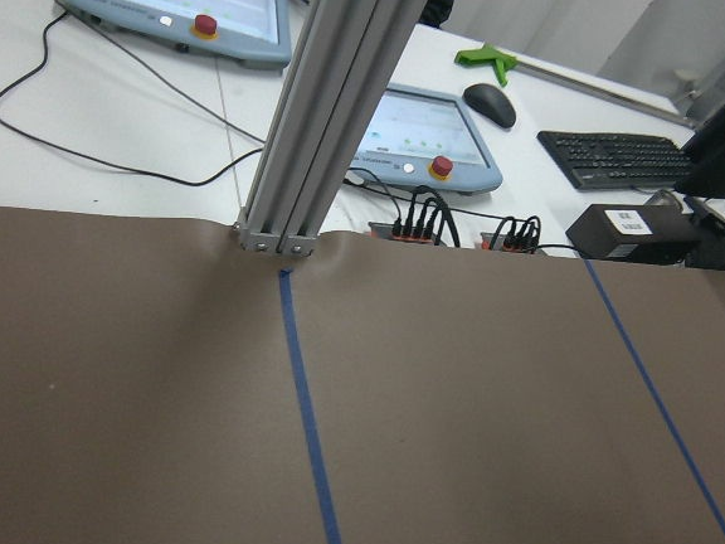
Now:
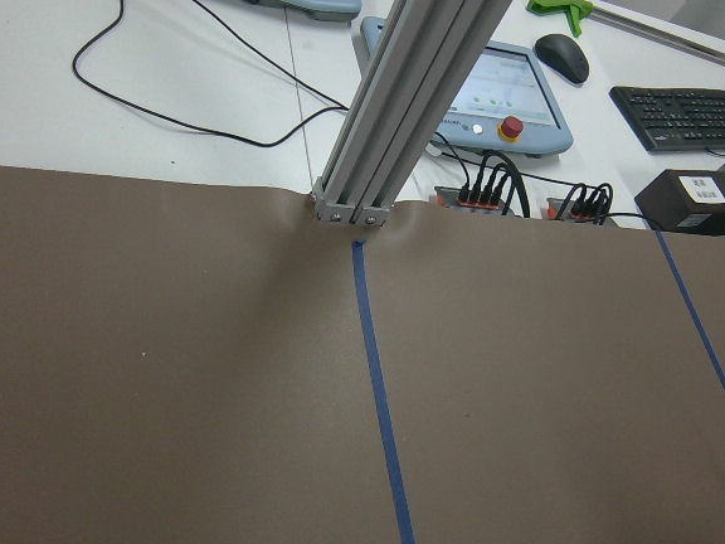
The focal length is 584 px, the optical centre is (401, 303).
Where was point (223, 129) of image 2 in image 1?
[150, 168]
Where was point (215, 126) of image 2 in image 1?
[142, 166]
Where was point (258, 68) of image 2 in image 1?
[188, 112]
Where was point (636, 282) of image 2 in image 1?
[567, 307]
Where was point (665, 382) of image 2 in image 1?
[600, 402]
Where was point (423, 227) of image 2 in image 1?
[352, 256]
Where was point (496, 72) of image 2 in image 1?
[426, 116]
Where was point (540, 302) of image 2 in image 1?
[472, 328]
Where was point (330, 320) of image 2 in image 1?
[254, 349]
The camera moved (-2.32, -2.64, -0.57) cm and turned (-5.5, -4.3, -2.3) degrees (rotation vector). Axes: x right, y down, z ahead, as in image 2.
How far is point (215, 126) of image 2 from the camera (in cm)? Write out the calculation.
In image 1: (142, 166)
Lens distortion: small
With the camera's turn undone = (142, 166) rotated by (5.5, 4.3, 2.3) degrees = (193, 101)
Shift in y = 101 − 126 = -25 px
Pixels from centre = 101 − 303 = -202 px
Depth = (focal length × move down − pixels from centre × move ahead) ÷ shift = (584 × (-2.64) − (-202) × (-0.57)) ÷ (-25) = (-1541.76 − 115.14) ÷ (-25) = -1656.9 ÷ (-25) = 66.3 cm
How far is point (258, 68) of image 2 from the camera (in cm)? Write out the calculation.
In image 1: (188, 112)
Lens distortion: small
With the camera's turn undone = (188, 112) rotated by (5.5, 4.3, 2.3) degrees = (239, 45)
Shift in y = 45 − 68 = -23 px
Pixels from centre = 45 − 303 = -258 px
Depth = (focal length × move down − pixels from centre × move ahead) ÷ shift = (584 × (-2.64) − (-258) × (-0.57)) ÷ (-23) = (-1541.76 − 147.06) ÷ (-23) = -1688.82 ÷ (-23) = 73.4 cm
